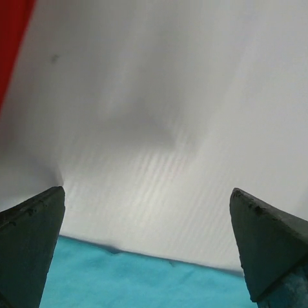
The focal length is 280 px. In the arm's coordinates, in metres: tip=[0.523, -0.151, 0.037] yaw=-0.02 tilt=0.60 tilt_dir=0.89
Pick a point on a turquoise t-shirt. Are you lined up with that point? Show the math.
Turquoise t-shirt: at (132, 278)
Going straight down, the gripper lands at: (131, 176)
Error right in the picture ≈ 0.000 m
Error up in the picture ≈ -0.084 m
Picture right, in the arm's axes = (cos(yaw), sin(yaw)) = (cos(-0.02), sin(-0.02)) = (1.000, -0.020)
Picture up, in the arm's axes = (-sin(yaw), cos(yaw)) = (0.020, 1.000)
Move = error right × picture right + error up × picture up = 0.000 × (1.000, -0.020) + (-0.084) × (0.020, 1.000) = (-0.002, -0.084) m
Goal = tip + move = (0.523, -0.151) + (-0.002, -0.084) = (0.521, -0.235) m
Length of the move = √((-0.002)² + (-0.084)²) = 0.084 m
Lined up (within 0.02 m)? 0.084 ≥ 0.02, so no
